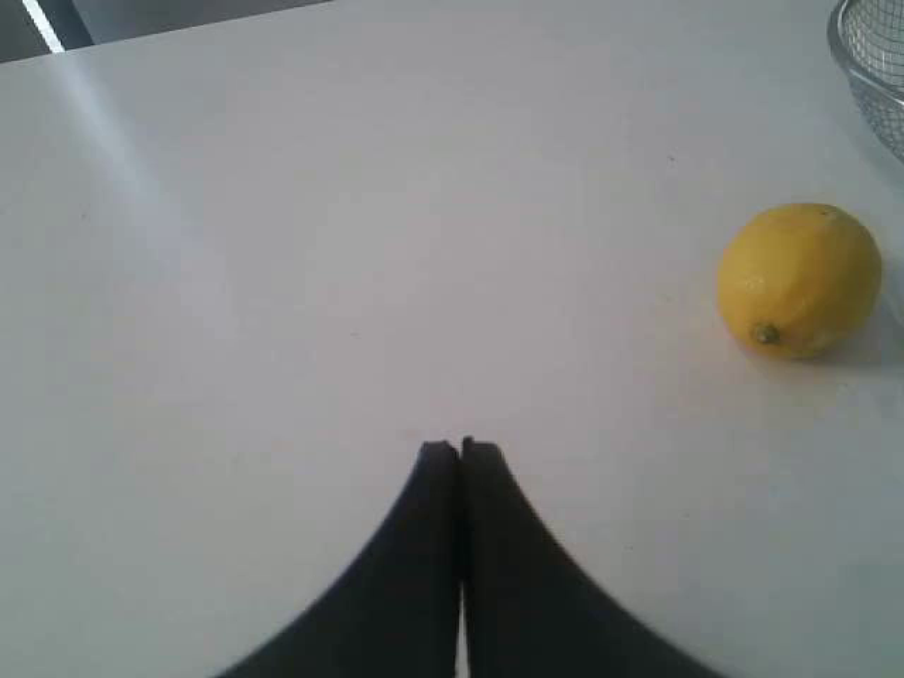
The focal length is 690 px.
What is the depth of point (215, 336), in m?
0.340
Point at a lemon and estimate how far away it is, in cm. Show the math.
Position in the image: (798, 278)
Endpoints: (799, 204), (799, 359)
Span in pixels = 359 - 204 = 155 px
True span ~ 5.9 cm
Depth = focal length * true span / span in pixels = 690 * 5.9 / 155 = 26.3 cm
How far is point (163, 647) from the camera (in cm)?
23.1
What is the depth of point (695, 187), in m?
0.370
